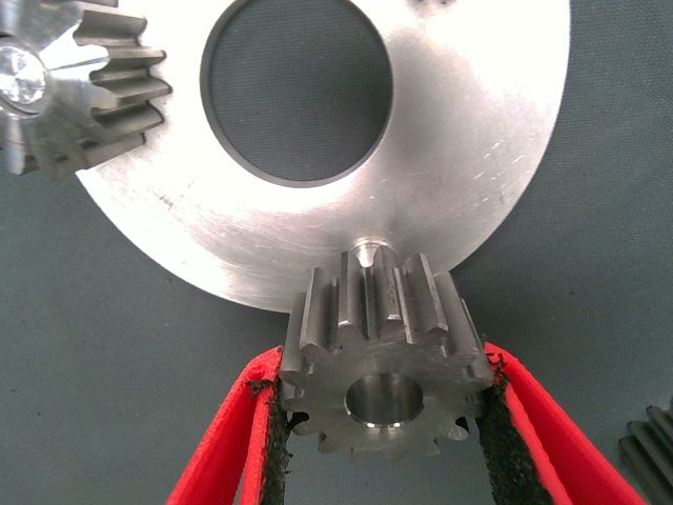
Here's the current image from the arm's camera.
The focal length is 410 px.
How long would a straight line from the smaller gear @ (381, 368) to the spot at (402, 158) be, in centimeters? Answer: Roughly 6.0 cm in a straight line.
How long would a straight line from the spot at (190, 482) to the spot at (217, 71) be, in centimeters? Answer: Roughly 9.7 cm in a straight line.
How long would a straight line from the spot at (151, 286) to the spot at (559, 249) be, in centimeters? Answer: Roughly 13.8 cm in a straight line.
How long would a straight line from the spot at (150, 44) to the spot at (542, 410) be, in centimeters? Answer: Roughly 11.8 cm in a straight line.
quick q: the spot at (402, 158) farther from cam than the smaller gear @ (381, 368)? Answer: Yes
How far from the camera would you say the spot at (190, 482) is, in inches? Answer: Approximately 2.4 in.
